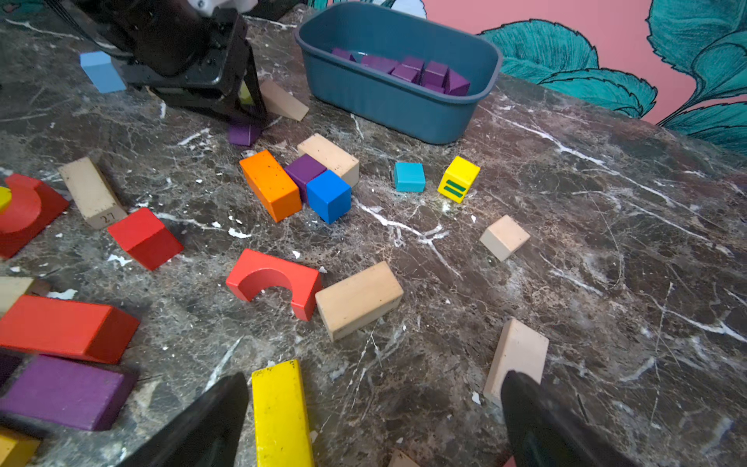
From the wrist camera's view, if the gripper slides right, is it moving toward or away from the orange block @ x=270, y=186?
away from

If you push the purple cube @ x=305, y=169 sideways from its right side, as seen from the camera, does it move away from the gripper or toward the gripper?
away from the gripper

